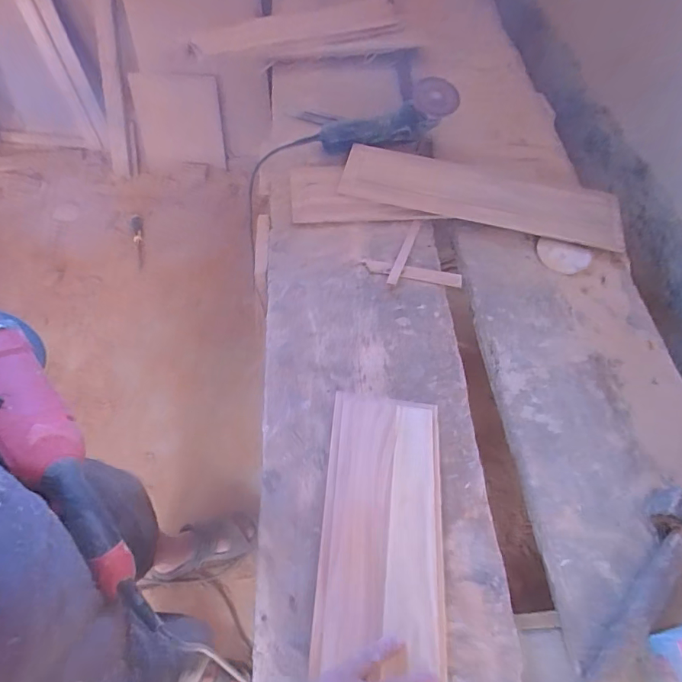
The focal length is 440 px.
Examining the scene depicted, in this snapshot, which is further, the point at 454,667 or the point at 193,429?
the point at 193,429

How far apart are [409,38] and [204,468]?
134.7 centimetres

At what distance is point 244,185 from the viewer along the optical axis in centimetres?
197.3

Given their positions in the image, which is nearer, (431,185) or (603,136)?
(431,185)

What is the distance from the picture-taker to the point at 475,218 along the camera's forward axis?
87.4cm

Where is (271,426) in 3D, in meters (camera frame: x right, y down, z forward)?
(-0.099, 0.123, 0.633)

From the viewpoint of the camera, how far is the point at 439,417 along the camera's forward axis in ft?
2.137

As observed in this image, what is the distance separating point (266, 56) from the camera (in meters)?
1.264

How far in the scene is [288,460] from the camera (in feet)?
1.997

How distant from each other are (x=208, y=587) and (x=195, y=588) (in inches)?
1.24

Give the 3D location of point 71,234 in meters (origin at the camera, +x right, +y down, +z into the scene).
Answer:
(-1.062, -0.419, 1.744)

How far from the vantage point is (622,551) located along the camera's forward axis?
0.566 m

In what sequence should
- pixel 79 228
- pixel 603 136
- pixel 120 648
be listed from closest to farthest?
pixel 120 648 < pixel 603 136 < pixel 79 228

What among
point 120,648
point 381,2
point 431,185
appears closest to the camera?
point 120,648

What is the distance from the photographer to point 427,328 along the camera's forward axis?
0.739m

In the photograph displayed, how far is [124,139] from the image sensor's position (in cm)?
202.3

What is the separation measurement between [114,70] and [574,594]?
2.378 metres

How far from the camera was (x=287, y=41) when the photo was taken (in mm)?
1212

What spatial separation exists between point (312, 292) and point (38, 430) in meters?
0.441

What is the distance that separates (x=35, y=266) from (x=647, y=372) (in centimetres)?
189.2

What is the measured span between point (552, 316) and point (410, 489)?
403 mm

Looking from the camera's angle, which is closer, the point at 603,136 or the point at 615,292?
the point at 615,292

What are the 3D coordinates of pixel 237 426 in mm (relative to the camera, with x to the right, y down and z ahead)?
(-324, 269, 1388)
